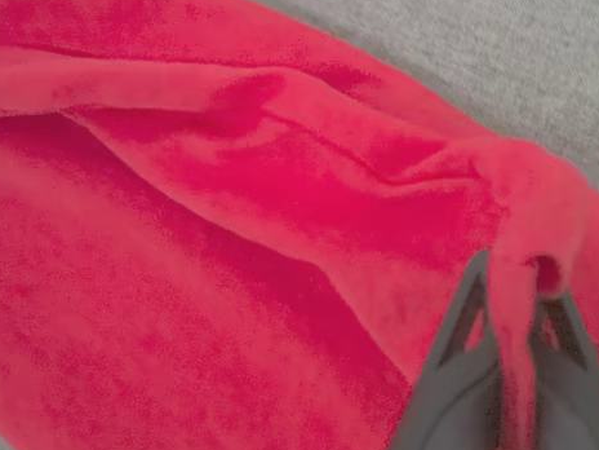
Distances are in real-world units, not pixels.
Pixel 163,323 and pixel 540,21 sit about 120 millimeters from each other.
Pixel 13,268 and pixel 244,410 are 76 millimeters apart.
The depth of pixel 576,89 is 146 millimeters.
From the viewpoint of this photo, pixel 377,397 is 143 millimeters away.
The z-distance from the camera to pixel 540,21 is 154 millimeters.
